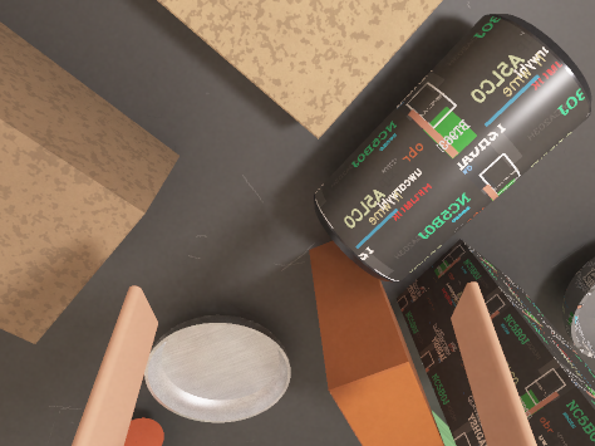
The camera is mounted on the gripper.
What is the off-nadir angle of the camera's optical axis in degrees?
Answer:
29 deg.
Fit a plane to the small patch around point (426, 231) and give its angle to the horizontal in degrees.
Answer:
9 deg.
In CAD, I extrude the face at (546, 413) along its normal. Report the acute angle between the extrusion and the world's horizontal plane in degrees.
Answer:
0 deg.
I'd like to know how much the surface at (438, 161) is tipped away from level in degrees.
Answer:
28 deg.
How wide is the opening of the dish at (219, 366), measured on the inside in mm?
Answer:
96mm.
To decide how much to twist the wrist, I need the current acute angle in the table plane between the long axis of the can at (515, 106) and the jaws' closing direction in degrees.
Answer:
48 deg.
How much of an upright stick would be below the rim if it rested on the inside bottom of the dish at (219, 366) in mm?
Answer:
14mm.
